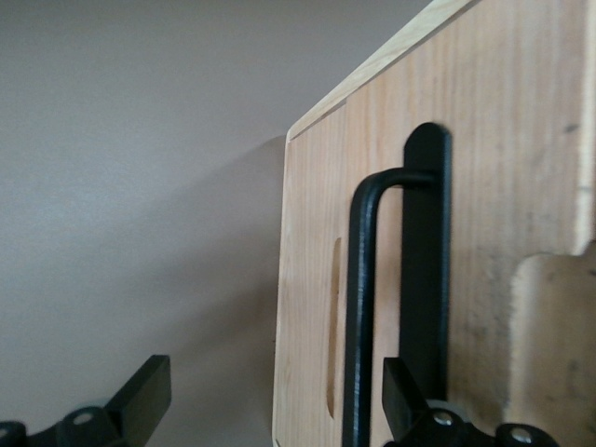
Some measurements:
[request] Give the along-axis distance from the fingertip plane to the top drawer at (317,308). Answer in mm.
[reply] 113 mm more.
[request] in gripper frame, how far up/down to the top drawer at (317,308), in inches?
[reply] Move 1.1 in down.
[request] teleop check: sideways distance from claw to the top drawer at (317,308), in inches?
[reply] That's 1.0 in right.
